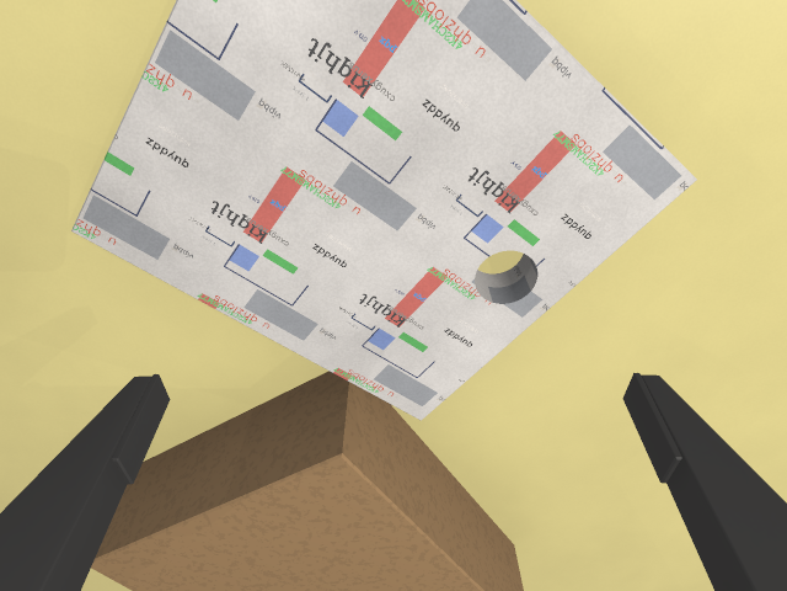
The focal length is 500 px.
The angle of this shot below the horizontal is 56 degrees.
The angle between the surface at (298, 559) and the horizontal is 0 degrees.
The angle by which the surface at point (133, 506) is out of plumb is 0 degrees.
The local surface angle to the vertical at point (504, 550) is 0 degrees.
